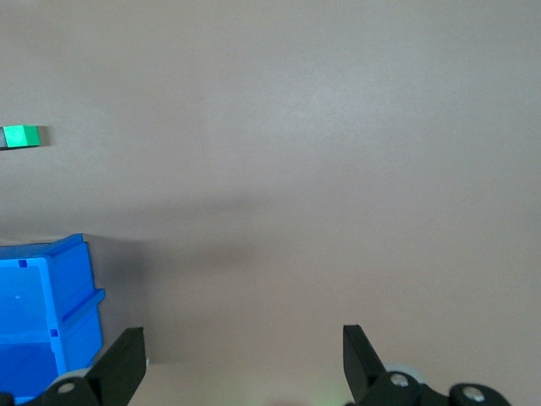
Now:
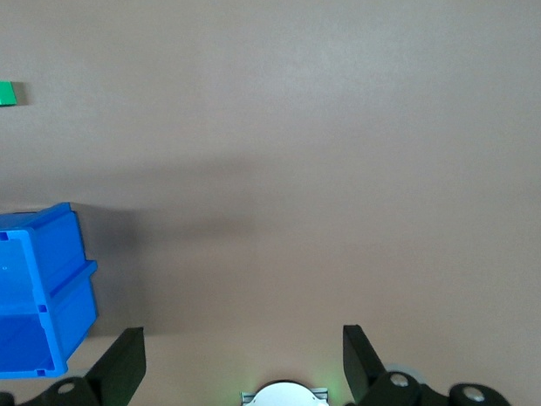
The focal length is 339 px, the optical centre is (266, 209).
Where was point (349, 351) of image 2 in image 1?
on the gripper
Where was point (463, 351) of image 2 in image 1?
[462, 378]
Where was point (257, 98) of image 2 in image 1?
[256, 137]
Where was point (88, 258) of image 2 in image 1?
[97, 286]
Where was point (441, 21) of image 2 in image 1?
[418, 69]
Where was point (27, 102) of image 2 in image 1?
[49, 143]
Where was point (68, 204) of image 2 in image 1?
[81, 235]
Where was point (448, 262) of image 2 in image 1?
[440, 288]
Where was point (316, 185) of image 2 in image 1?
[311, 216]
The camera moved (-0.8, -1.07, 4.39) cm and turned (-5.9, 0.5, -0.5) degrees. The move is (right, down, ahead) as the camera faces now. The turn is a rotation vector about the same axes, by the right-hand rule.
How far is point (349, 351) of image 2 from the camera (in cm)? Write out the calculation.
In image 1: it moves with the camera, so can't triangulate
Depth by eye: about 13.9 cm
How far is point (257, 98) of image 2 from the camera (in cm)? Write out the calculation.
In image 1: (256, 137)
Lens distortion: small
Corrected for the turn = (256, 137) rotated by (5.9, -0.5, 0.5) degrees = (254, 99)
Shift in x = 254 - 257 = -3 px, too small to triangulate
Depth by eye: about 54.8 cm
